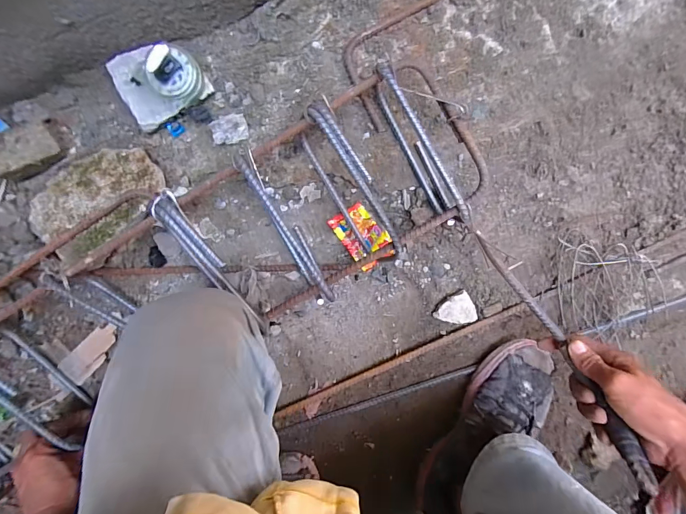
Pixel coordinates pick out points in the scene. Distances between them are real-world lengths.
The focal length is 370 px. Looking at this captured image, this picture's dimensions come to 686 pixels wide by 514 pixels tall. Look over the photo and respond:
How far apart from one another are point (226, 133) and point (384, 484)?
1.841 feet

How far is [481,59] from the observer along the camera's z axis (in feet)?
1.567

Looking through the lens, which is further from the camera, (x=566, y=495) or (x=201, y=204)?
(x=201, y=204)

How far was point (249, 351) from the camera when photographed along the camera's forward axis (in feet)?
1.134

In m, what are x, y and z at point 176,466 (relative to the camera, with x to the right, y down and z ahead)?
(-0.129, 0.163, 0.293)

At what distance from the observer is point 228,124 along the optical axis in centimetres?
48.2

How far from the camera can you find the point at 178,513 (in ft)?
0.703

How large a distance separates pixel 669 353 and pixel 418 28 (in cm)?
59.3

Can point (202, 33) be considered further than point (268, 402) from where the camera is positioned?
Yes

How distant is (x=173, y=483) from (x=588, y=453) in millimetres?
566

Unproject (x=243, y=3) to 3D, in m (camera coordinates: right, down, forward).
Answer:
(-0.122, -0.316, 0.464)

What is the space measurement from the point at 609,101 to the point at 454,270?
31.1 cm

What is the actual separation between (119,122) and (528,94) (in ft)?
1.800

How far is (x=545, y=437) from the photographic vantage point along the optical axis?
21.65 inches

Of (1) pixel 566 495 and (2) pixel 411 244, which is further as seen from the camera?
(2) pixel 411 244

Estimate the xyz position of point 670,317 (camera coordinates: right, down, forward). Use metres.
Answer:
(0.487, 0.090, 0.525)

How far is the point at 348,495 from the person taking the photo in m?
0.308

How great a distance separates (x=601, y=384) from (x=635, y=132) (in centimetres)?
36.1

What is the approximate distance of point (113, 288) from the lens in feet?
1.796

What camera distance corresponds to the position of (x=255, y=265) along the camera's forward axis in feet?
1.745

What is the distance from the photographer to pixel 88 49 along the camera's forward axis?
1.494 feet
